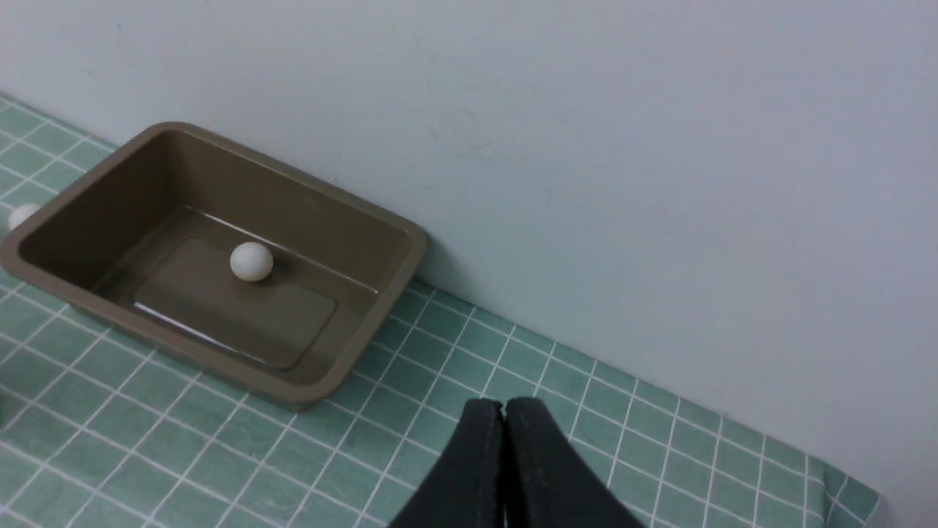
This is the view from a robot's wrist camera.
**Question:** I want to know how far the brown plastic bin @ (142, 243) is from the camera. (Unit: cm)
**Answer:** roughly 68.9 cm

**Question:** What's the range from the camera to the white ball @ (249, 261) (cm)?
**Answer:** roughly 66.9 cm

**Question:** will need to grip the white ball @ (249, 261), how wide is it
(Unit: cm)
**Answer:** roughly 4.0 cm

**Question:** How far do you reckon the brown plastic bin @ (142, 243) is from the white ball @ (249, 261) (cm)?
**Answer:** roughly 12.0 cm

